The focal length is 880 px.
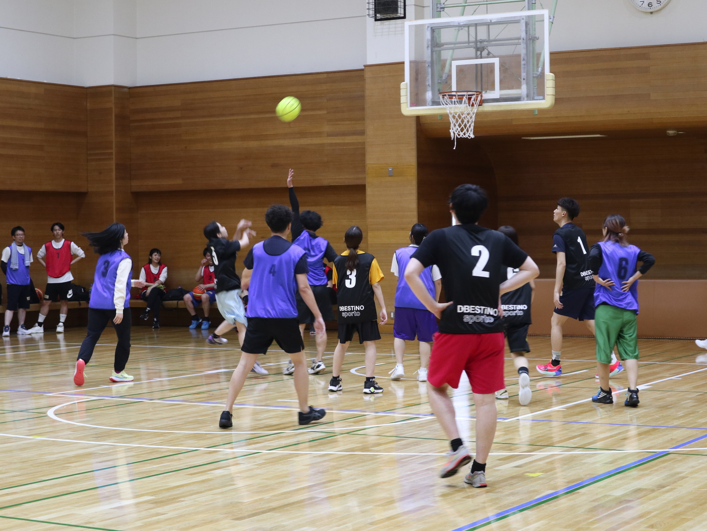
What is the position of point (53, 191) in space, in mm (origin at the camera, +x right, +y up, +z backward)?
(-5987, 1482, -17594)

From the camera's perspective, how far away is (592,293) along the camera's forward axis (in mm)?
9867

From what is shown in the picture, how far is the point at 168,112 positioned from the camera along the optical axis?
17.7 metres

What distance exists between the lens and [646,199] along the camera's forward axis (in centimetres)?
1622

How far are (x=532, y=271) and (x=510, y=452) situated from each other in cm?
156

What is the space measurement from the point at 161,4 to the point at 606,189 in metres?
9.66

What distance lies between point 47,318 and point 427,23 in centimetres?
953

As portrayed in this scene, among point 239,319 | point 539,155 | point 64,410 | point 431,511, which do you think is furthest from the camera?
point 539,155

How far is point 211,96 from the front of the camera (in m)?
17.2

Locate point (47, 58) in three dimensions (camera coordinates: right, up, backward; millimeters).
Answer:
(-6127, 4140, -17641)

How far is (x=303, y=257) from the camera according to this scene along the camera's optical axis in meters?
6.92

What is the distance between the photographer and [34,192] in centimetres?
1755

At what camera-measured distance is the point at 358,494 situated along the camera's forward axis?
5129 millimetres

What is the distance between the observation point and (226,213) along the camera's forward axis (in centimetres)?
1769

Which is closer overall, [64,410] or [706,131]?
[64,410]

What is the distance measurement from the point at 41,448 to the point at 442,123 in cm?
974

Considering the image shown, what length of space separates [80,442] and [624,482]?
13.1ft

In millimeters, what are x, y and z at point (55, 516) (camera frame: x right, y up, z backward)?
(-1598, -1345, -4730)

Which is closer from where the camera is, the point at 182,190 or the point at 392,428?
the point at 392,428

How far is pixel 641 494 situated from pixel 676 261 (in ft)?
39.2

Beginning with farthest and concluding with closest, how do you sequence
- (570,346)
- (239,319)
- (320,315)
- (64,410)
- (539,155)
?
(539,155) → (570,346) → (239,319) → (64,410) → (320,315)

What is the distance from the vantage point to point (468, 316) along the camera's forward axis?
16.7 feet

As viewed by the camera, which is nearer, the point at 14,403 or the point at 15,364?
the point at 14,403
